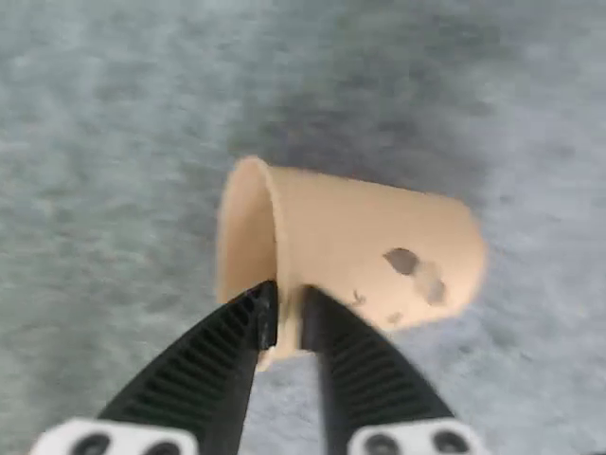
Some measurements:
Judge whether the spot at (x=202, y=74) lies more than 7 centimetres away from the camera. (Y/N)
Y
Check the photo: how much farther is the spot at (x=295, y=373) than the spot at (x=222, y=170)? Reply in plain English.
My estimate is 4.1 centimetres.
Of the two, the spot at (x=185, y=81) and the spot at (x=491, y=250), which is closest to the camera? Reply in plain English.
The spot at (x=185, y=81), I think.
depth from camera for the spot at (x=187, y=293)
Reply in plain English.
Looks like 21.4 centimetres.
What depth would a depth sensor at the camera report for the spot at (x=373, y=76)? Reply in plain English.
I'd say 18.5 centimetres.
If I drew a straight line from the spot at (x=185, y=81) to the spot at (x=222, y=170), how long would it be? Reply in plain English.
The distance is about 4.0 centimetres.
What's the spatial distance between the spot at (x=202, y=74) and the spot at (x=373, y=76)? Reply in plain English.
~7.3 centimetres
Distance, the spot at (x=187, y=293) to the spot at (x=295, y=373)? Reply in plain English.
The distance is about 7.4 centimetres.
